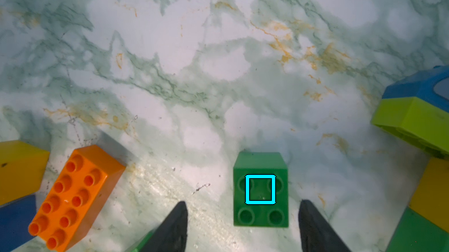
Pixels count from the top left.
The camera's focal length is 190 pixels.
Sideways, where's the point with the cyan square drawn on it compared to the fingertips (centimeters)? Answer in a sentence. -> Centering the tool tip on the point with the cyan square drawn on it calls for a sideways translation of 1.2 centimetres right.
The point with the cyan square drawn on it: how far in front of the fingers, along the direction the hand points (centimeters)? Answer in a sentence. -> In the pointing direction, the distance still to close between the jaws and the point with the cyan square drawn on it is 1.7 centimetres.
